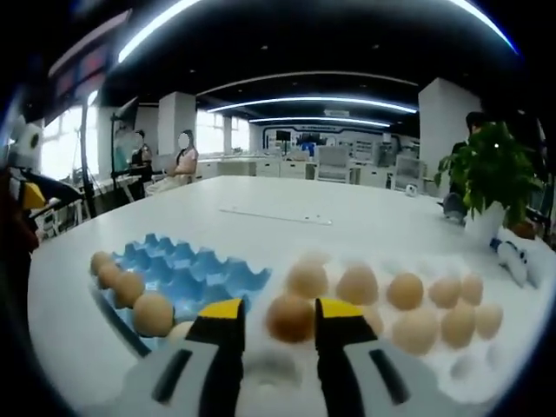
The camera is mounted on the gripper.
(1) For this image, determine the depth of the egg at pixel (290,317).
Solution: 11.7 cm from the camera.
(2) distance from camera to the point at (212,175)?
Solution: About 305.3 cm.
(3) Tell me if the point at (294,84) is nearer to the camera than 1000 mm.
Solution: no
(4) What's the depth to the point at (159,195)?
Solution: About 65.0 cm.
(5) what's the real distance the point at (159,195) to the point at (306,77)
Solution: Close to 397.2 cm.
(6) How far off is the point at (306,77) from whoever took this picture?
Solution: Maybe 312.2 cm.
